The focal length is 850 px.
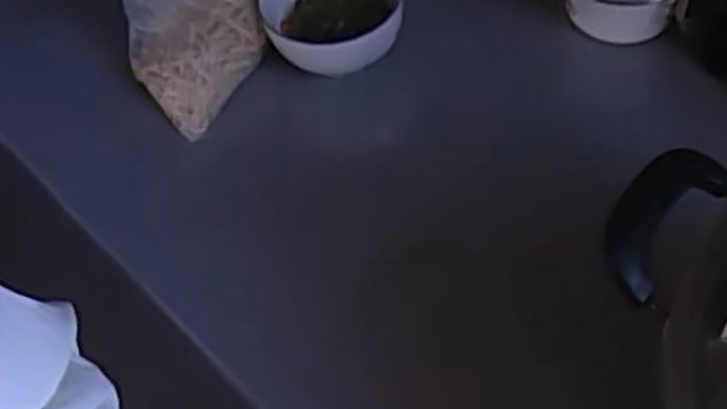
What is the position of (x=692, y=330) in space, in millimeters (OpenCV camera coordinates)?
(177, 67, 431)

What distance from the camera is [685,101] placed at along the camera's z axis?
2.605ft

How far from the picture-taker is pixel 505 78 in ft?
2.923

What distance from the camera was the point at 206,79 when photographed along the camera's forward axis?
2.658ft

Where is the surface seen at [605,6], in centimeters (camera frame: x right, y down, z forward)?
(22.1, -17.7, 76.7)

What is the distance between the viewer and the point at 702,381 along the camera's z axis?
1.419ft

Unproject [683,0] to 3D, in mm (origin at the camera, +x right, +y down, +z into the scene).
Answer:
(283, -179, 738)

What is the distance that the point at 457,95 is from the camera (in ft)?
2.963

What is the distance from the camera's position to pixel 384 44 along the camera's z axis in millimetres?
798

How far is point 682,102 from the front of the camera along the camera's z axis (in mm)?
796

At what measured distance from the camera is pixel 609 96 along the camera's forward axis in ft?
2.746

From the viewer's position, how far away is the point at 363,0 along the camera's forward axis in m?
0.863
